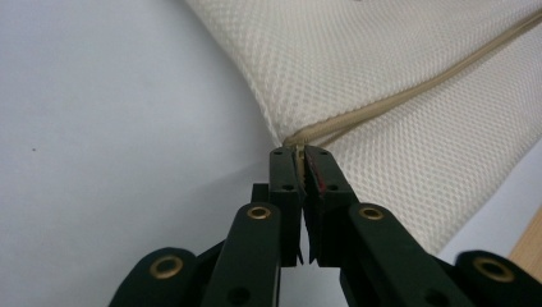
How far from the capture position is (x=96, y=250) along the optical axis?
103mm

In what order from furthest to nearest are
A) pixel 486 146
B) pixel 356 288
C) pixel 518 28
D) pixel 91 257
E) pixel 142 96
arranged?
pixel 518 28 > pixel 486 146 > pixel 142 96 > pixel 91 257 > pixel 356 288

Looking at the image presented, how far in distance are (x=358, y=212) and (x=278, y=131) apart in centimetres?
6.6

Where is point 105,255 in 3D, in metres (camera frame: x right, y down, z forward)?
(-0.062, 0.038, 0.103)

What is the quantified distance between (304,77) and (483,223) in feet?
0.443

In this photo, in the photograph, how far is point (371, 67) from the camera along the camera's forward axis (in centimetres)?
17.7

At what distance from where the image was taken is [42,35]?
0.143 m

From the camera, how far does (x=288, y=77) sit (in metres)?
0.144

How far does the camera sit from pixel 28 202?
0.344ft

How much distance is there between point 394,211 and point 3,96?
0.185 metres

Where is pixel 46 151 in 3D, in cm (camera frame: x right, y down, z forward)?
(-9.4, -0.1, 11.6)

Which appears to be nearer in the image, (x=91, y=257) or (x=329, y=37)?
(x=91, y=257)

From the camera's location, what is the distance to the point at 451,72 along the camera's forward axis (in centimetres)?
19.7

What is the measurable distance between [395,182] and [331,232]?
7.9 centimetres

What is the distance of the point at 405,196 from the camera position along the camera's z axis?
13.9 centimetres

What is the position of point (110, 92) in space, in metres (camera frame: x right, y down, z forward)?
(-0.080, -0.030, 0.137)

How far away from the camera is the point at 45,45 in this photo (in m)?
0.141

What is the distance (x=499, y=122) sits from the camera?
189mm

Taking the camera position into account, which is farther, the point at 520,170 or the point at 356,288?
the point at 520,170

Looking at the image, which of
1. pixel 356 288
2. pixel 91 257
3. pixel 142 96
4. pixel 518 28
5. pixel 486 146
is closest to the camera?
pixel 356 288

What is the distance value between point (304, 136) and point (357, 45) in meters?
0.102

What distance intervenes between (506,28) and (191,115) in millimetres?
271

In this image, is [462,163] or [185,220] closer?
[185,220]
